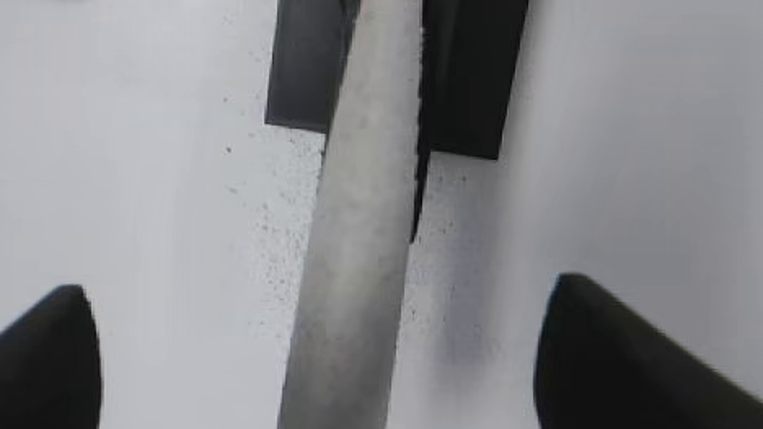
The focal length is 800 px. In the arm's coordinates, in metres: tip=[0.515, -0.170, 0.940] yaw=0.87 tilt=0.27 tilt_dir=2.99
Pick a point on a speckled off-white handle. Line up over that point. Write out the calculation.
Speckled off-white handle: pixel (349, 309)
Spot straight below the gripper: (328, 321)
Offset right in the picture ≈ 0.003 m
Offset up in the picture ≈ 0.003 m
Picture right, in the arm's axes = (cos(yaw), sin(yaw)) = (cos(0.87), sin(0.87)) = (0.645, 0.764)
Picture up, in the arm's axes = (-sin(yaw), cos(yaw)) = (-0.764, 0.645)
Move = offset right * picture right + offset up * picture up = 0.003 * (0.645, 0.764) + 0.003 * (-0.764, 0.645) = (0.000, 0.004) m
Target = tip + move = (0.515, -0.170) + (0.000, 0.004) = (0.515, -0.166) m
Distance to move = sqrt(0.000^2 + 0.004^2) = 0.004 m
Lined up to begin with (within 0.02 m)? 0.004 < 0.02, so yes
